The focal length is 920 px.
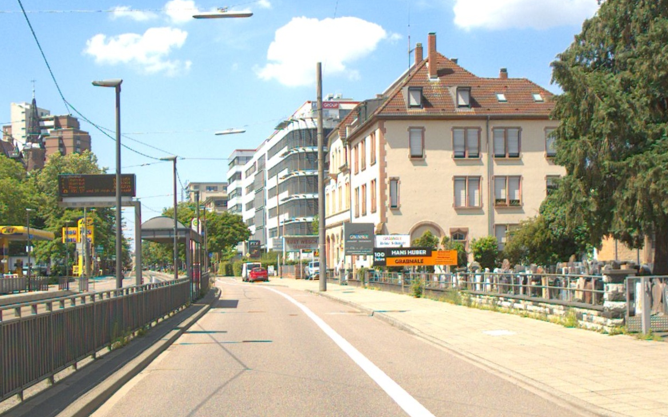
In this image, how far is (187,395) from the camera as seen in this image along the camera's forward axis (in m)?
10.6

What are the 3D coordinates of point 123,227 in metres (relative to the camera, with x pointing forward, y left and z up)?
(17.18, 3.96, -0.34)

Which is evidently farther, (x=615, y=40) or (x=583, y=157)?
(x=615, y=40)

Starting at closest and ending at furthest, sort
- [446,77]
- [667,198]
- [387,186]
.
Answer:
[667,198]
[387,186]
[446,77]

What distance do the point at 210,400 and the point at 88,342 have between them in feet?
11.8

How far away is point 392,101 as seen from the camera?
2639 inches

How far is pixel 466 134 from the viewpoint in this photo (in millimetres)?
66921

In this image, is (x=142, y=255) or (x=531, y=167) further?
(x=531, y=167)

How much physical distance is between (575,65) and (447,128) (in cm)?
3772

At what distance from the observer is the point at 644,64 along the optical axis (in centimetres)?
2574

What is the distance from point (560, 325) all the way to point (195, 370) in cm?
959

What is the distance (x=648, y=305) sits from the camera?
16.5m

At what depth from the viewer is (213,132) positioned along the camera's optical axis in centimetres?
5172

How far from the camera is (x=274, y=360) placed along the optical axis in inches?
576

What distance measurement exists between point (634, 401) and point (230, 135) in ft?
142

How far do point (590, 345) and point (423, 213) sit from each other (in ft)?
166

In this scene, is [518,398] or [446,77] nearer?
[518,398]

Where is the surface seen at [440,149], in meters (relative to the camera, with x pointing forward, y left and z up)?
(66.52, -7.60, 3.96)

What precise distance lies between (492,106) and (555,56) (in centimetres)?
3941

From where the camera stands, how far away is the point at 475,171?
219 feet

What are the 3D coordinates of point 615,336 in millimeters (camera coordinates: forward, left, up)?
(16897, -5108, -2218)

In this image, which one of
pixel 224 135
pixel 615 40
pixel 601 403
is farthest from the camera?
pixel 224 135

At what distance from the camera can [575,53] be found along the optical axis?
28.7 metres
